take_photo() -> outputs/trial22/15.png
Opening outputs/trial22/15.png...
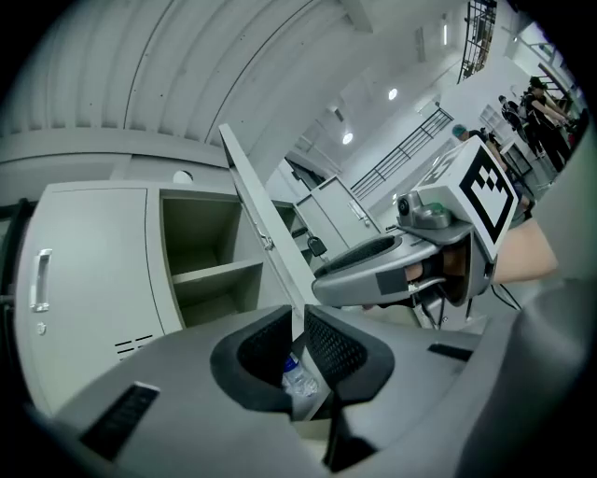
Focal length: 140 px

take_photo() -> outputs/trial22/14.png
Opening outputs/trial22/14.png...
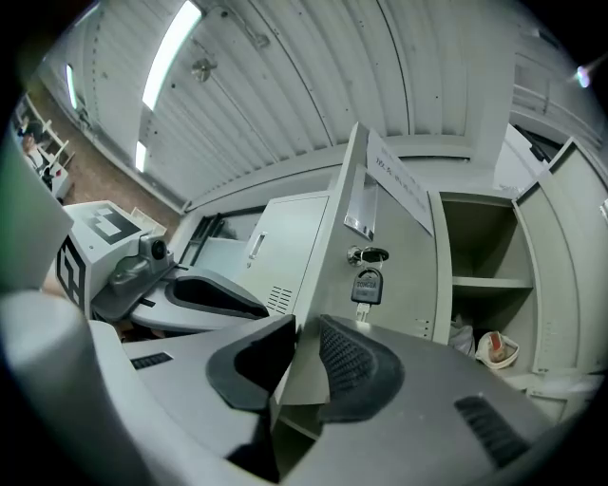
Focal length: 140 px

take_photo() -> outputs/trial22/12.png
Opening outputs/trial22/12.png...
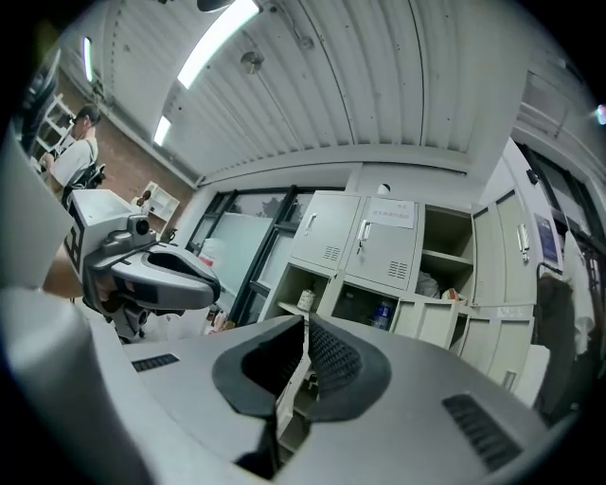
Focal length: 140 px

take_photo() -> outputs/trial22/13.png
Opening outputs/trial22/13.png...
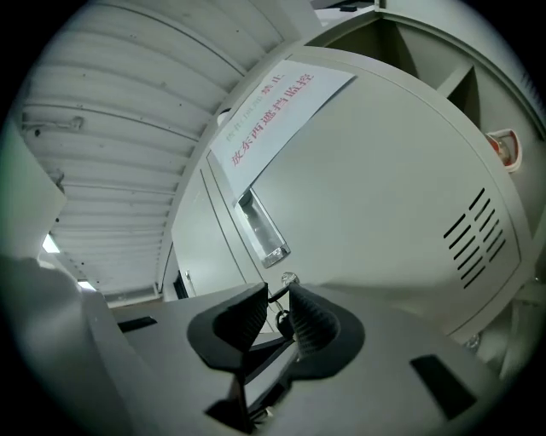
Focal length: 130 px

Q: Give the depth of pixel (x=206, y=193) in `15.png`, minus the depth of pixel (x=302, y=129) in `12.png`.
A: -1.11m.
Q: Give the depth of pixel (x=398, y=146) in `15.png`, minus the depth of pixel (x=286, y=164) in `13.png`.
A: 4.71m.
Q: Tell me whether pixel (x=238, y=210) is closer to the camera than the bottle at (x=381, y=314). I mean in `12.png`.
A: No.
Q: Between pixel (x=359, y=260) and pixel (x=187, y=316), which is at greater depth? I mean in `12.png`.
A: Pixel (x=187, y=316).
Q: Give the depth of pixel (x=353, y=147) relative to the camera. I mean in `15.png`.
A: 5.76m.
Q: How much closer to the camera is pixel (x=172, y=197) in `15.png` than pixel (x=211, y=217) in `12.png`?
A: 2.78m.
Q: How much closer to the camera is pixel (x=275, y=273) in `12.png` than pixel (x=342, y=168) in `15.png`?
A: 4.59m.
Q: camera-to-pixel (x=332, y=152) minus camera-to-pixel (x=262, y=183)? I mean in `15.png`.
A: 3.89m.
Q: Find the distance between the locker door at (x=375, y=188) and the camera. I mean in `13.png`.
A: 0.09m.
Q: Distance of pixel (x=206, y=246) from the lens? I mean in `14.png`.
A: 2.51m.
